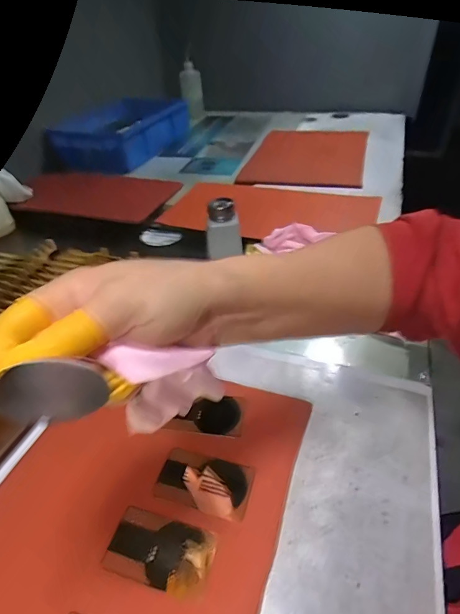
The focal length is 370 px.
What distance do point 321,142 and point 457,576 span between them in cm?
104.1

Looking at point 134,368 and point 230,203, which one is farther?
point 230,203

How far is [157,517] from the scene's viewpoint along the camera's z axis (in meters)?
0.320

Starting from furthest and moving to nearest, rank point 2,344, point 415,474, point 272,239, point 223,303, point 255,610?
point 272,239, point 415,474, point 255,610, point 223,303, point 2,344

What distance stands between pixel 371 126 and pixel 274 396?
1189 millimetres

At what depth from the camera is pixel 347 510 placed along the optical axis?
32.3 centimetres

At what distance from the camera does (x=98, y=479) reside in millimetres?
357

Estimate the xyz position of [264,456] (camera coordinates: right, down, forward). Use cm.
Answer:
(3.4, 14.4, 35.7)

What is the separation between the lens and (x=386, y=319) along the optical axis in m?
0.273

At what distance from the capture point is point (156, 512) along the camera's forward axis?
12.74 inches

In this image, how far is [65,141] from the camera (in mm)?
945

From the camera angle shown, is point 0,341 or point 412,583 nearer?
point 0,341

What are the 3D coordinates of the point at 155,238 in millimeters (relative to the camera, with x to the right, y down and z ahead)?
(-151, -140, 749)

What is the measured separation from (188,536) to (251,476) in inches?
2.89

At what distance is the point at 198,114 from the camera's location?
1.528 m

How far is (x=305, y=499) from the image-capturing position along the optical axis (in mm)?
330

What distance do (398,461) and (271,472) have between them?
0.124m

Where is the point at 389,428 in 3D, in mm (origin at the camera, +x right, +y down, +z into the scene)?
(166, 127, 384)

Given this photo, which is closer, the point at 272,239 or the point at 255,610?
the point at 255,610

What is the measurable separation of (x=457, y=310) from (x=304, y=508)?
0.210 meters

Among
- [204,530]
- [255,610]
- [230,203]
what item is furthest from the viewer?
[230,203]

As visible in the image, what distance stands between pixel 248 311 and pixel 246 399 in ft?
0.706

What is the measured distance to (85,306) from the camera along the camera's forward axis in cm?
16.4
